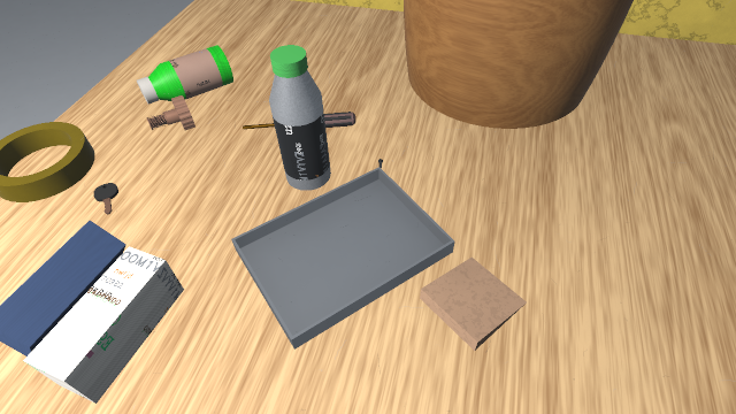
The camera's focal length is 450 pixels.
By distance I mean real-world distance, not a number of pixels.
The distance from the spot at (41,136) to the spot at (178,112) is 6 inches.
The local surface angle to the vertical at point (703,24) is 0°.
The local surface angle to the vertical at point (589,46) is 4°.
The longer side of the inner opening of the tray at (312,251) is 6 inches.
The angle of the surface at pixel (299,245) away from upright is 90°.
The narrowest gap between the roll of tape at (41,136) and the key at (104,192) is 1 inch.
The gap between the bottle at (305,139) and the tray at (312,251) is 1 inch.
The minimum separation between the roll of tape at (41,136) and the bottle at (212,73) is 3 inches.
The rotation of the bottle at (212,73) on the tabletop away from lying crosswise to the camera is 34°.
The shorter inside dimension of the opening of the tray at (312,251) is 4 inches.
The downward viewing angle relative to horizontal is 49°.
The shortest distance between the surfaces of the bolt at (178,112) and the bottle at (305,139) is 5 inches.
